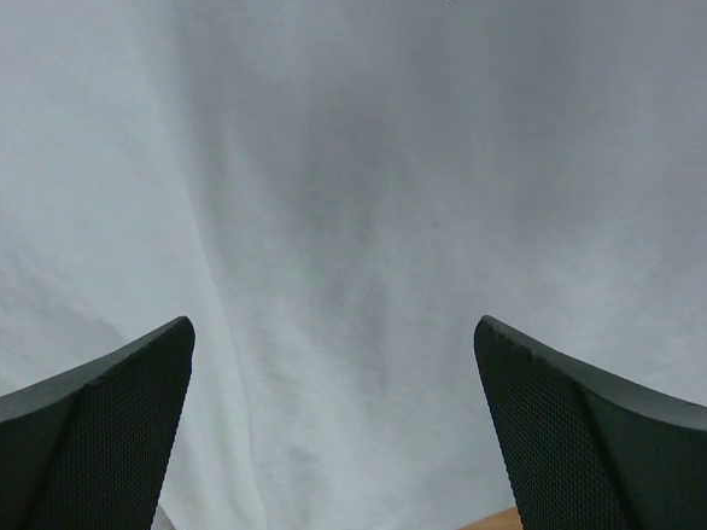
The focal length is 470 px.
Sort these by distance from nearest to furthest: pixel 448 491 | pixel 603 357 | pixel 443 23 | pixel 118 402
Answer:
pixel 118 402 < pixel 443 23 < pixel 603 357 < pixel 448 491

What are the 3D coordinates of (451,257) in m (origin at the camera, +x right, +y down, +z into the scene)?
(0.040, -0.003, 0.191)

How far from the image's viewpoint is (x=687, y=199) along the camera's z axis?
6.22 inches

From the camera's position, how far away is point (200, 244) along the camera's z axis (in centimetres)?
22.4

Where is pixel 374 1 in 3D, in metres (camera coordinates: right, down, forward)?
(0.007, -0.090, 0.159)

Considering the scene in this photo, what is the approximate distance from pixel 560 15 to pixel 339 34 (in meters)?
0.073

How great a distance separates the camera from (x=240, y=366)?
251 mm

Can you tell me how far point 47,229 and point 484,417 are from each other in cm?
24.9

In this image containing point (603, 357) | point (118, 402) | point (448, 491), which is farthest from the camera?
point (448, 491)

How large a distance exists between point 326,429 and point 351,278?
9.6cm

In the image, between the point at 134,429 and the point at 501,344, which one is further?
the point at 501,344

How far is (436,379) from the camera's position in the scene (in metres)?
0.218

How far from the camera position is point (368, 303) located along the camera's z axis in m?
0.211

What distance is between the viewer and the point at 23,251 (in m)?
0.263

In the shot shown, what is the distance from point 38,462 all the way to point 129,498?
1.48 inches

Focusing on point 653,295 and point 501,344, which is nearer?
point 501,344

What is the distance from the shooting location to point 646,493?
7.0cm

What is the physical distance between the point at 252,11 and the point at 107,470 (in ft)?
0.517

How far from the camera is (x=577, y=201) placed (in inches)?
6.61

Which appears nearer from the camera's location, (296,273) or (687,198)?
(687,198)

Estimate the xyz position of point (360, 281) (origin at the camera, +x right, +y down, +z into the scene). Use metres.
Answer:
(0.003, 0.007, 0.208)

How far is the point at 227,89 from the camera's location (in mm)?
187
